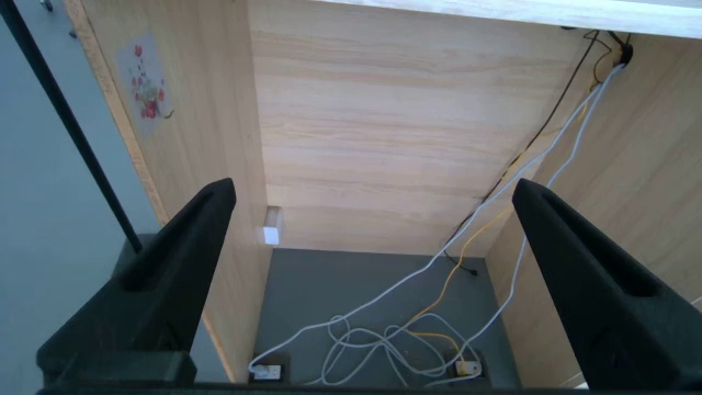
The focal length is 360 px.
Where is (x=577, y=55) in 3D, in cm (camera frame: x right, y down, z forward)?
(47.2, -32.0, 77.4)

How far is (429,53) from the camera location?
76.2 centimetres

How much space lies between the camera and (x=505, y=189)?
1.037 m

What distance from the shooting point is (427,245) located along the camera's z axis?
1.217 m

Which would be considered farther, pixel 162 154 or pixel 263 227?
pixel 263 227

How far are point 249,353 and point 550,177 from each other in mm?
885

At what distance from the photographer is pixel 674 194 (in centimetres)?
63.7

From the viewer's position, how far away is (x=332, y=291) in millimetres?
1130

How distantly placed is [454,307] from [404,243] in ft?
0.815

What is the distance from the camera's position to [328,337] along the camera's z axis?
1.048 m

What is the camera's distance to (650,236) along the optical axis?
0.674 m

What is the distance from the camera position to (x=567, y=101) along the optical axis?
0.838 metres

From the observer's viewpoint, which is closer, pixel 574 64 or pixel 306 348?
pixel 574 64

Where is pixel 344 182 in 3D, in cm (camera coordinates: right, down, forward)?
(-1.7, -6.8, 100.9)

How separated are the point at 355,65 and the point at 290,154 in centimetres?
28.3

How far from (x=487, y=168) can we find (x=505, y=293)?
1.321 ft

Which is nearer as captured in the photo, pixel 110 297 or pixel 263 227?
pixel 110 297

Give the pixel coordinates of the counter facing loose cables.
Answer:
(429,335)
